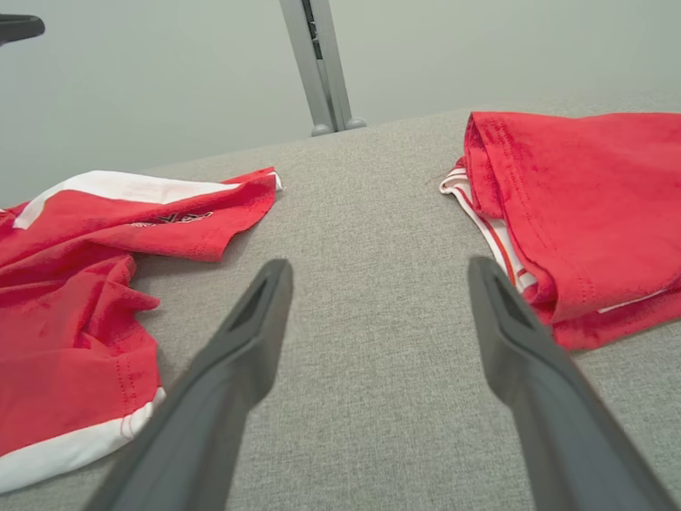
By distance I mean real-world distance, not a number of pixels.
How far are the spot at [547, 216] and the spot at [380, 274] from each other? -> 10.9 cm
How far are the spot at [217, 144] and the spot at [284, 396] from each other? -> 74.4 cm
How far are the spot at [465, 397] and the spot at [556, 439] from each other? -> 15.5 cm
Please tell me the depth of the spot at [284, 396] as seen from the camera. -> 23.4 cm
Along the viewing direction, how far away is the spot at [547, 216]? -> 26.4 cm
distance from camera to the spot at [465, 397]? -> 21.5 cm
